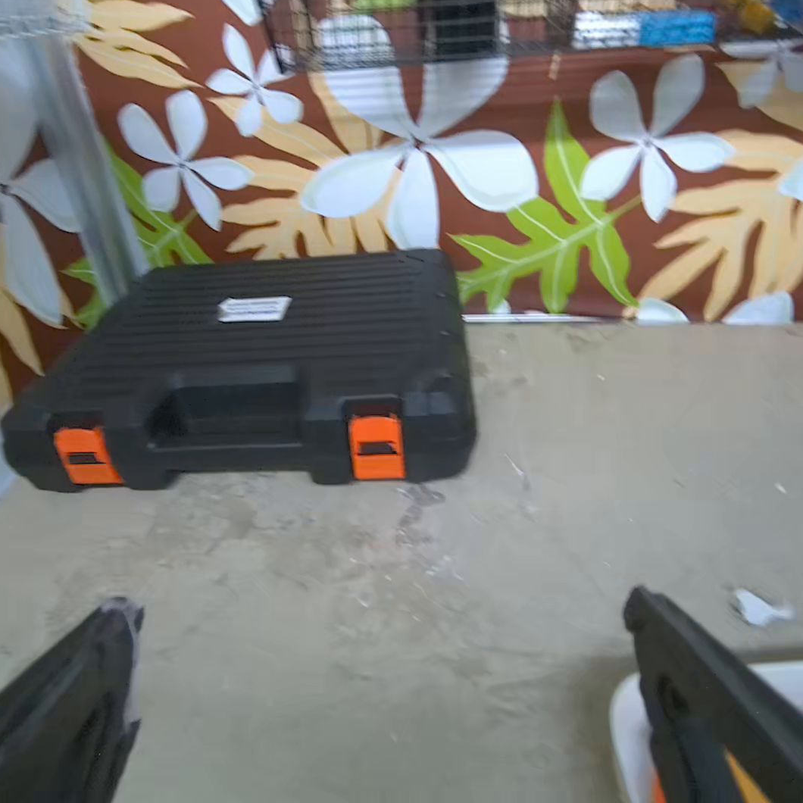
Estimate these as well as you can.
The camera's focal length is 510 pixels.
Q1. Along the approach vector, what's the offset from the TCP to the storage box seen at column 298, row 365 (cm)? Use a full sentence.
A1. The gripper's remaining advance to be level with the storage box is 28.8 cm.

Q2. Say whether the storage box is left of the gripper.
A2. yep

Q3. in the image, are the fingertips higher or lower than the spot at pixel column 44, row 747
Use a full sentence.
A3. In the image, the fingertips appear higher than the spot at pixel column 44, row 747.

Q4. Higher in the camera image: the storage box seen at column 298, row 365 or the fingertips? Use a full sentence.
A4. The storage box seen at column 298, row 365 is higher in the camera image.

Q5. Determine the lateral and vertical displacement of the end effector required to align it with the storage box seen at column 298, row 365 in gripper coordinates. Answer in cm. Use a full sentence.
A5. The gripper should go 7.3 cm to the left and 11.0 cm down.

